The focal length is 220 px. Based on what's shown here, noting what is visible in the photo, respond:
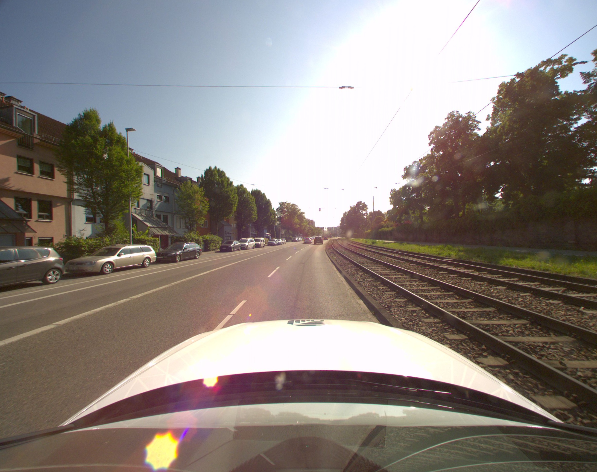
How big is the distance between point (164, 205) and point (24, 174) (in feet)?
40.7

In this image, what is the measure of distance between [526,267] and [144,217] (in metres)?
28.8

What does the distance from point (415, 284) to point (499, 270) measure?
12.8ft

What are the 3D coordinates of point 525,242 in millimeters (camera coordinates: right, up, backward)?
(16322, -538, -16386)

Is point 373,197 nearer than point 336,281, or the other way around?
point 336,281

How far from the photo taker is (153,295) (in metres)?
6.02

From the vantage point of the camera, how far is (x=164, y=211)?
90.0 feet

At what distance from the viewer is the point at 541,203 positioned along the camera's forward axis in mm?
14611

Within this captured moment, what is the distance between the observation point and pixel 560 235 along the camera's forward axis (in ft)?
45.7

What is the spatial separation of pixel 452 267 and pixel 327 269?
5.66 m

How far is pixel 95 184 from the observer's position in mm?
17312

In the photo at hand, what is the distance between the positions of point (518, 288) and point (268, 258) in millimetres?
13220

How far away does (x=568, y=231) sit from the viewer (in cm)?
1343

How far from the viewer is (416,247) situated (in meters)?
18.6

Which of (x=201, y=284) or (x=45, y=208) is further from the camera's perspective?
(x=45, y=208)

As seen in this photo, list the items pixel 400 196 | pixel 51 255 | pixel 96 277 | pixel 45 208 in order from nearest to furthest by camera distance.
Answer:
pixel 51 255, pixel 96 277, pixel 45 208, pixel 400 196

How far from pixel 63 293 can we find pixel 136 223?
1727 centimetres

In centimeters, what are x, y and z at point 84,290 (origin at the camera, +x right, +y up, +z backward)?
(-717, -182, -733)

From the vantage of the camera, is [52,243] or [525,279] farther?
[52,243]

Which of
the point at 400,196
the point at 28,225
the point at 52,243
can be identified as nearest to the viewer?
the point at 28,225

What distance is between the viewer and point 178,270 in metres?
11.6

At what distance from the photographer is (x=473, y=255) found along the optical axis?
466 inches

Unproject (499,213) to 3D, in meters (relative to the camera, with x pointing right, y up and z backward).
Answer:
(16.04, 1.70, -18.20)
